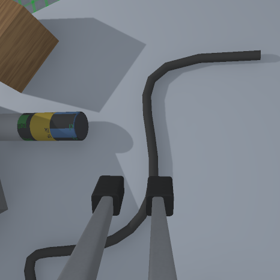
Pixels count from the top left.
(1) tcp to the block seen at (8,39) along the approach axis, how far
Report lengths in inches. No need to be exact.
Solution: 4 in
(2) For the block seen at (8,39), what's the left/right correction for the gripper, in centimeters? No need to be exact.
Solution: 10 cm left
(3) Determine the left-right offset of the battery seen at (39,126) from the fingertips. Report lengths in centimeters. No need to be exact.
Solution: 7 cm left
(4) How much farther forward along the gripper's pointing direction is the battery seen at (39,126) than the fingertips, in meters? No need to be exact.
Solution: 0.08 m
